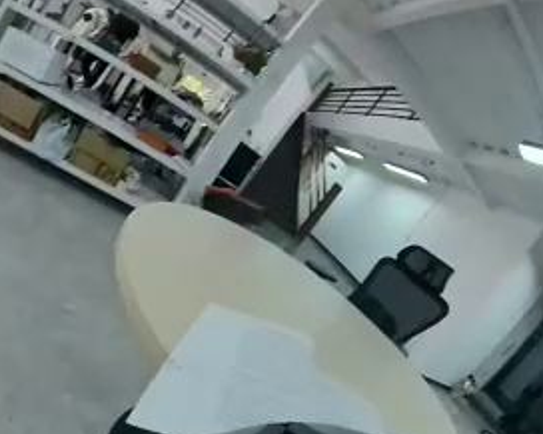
The distance between the lens and the spot at 532,197 is 10.5 feet.
The spot at 264,367 lies at roughly 1.2 feet from the camera.
The distance separating the spot at 222,183 and the spot at 494,135 is roughly 11.9 feet.
The camera's distance to the spot at 222,183 is greater than its distance to the book seen at 240,369 by 14.1 feet.
